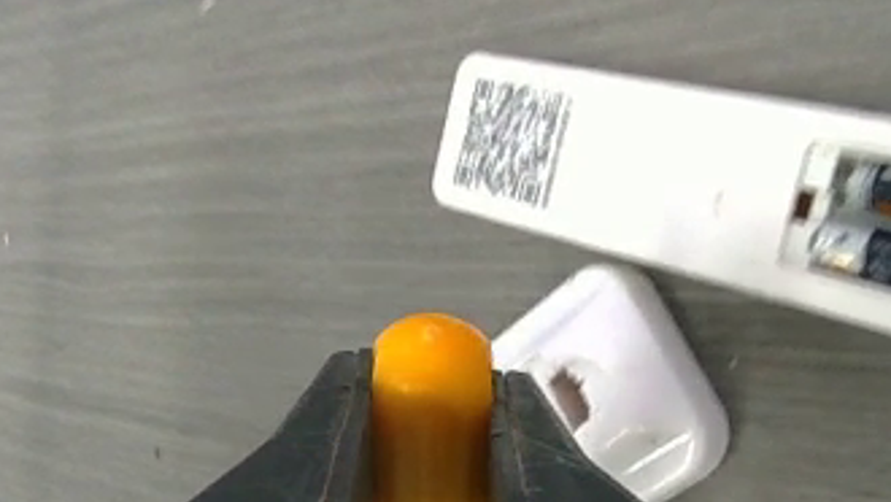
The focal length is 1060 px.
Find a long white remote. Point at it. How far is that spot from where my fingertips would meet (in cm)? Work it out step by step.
Where the fingertips would meet: pixel (432, 391), depth ≈ 14.9 cm
Long white remote: pixel (668, 171), depth ≈ 20.5 cm
Forward = object depth - fingertip depth = 20.5 - 14.9 = 5.6 cm
Right of the fingertips ≈ 4.5 cm
Down from the fingertips ≈ -3.6 cm
Straight-line distance = √(forward² + right² + down²) = √(5.6² + 4.5² + (-3.6)²) = 8.0 cm
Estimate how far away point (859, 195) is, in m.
0.182
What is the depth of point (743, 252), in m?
0.194
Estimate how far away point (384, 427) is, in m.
0.133
